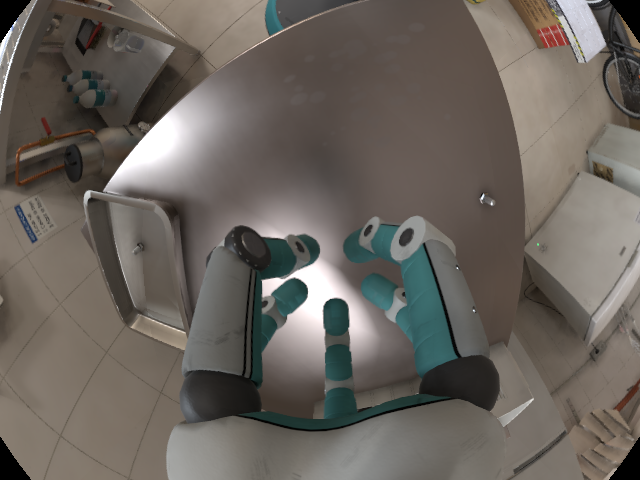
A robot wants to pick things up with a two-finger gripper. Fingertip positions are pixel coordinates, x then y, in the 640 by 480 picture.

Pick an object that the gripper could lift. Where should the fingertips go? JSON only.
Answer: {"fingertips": [[478, 218], [491, 175]]}

